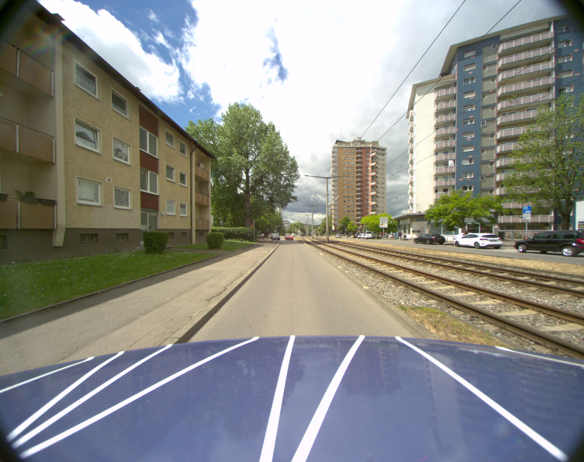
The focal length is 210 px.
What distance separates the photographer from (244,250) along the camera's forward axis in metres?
17.7

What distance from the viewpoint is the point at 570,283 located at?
6.74m

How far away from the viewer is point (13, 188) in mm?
8191

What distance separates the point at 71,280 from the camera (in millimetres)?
5955

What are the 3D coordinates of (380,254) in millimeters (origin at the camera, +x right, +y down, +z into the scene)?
(6536, 1614, 15405)

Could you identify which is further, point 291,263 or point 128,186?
point 128,186

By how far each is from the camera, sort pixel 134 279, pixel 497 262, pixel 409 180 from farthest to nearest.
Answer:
pixel 409 180
pixel 497 262
pixel 134 279

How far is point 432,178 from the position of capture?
152 feet

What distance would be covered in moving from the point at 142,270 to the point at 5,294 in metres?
3.15

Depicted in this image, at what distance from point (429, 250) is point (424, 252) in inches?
86.4

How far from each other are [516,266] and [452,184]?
43.8 m

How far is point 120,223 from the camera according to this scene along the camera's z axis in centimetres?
1194

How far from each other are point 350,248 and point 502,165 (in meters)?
41.3

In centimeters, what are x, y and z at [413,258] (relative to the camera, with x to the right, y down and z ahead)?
(798, 165, 1360)

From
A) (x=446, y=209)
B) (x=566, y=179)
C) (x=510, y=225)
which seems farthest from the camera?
(x=510, y=225)

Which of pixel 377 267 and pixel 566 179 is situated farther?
pixel 566 179

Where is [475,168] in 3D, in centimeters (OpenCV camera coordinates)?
(3745, -1335, 4211)

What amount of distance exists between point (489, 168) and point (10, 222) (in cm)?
6160

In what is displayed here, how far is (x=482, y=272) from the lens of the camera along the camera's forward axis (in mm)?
9026

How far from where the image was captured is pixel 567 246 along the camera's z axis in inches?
516

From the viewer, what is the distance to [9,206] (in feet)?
23.8

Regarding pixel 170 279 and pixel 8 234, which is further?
pixel 8 234

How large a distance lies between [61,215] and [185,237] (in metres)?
10.3
